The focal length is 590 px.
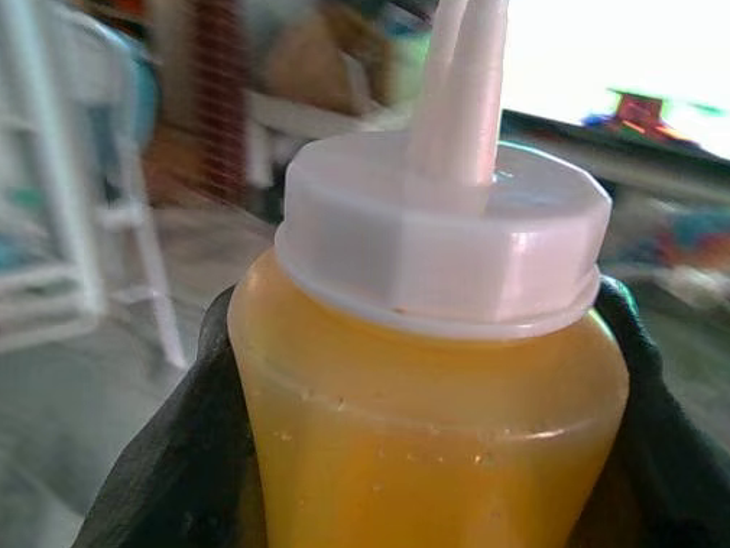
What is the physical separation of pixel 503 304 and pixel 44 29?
900 millimetres

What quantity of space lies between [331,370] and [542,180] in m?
0.032

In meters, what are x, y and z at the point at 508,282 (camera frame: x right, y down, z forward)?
(0.014, 0.001, 0.056)

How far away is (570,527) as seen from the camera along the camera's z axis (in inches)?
2.64

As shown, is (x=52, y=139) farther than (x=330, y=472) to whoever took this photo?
Yes

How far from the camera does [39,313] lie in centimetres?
90.1

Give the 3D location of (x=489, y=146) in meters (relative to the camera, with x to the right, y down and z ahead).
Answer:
(0.013, -0.013, 0.061)

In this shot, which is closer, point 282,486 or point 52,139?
point 282,486

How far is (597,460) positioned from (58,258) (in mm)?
985

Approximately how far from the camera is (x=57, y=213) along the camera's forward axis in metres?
0.862

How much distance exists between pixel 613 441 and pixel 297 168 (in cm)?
4.4

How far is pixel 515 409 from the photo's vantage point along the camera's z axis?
57 millimetres

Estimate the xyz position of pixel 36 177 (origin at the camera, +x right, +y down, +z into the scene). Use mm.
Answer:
(-486, -143, 862)

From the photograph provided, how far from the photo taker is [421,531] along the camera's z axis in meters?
0.060

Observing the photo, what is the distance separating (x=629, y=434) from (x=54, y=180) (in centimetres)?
91.7

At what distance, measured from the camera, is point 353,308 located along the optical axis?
0.059 m

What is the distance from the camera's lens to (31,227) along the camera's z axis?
2.954 feet

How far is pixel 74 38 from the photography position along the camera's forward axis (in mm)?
937

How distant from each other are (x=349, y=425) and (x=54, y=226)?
0.959m

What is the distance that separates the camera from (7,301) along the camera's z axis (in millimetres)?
879

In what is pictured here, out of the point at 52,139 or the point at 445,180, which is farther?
the point at 52,139
